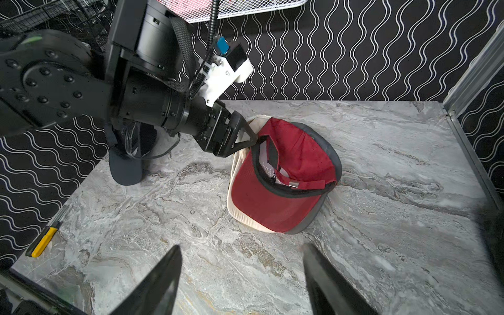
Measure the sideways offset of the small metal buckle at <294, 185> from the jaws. 110 mm right.
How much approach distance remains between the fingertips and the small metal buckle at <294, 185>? 261 mm.
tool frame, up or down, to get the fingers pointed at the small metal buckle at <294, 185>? Down.
